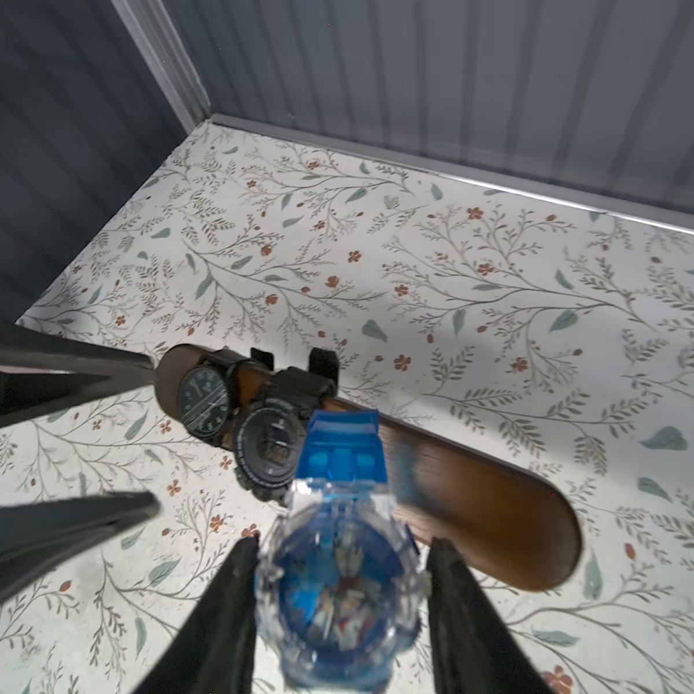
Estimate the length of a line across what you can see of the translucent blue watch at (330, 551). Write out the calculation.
Real size ≈ 3.2 cm
Opposite edges: (262, 551), (417, 551)
Size in pixels = 417 - 262 = 155 px
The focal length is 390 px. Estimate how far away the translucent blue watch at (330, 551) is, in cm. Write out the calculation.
Distance = focal length * real size / size in pixels = 390 * 3.2 / 155 = 8.1 cm
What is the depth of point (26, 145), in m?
0.54
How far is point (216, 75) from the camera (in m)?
0.62
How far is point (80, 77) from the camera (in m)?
0.56
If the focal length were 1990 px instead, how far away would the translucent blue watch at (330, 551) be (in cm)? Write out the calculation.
Distance = focal length * real size / size in pixels = 1990 * 3.2 / 155 = 41.1 cm
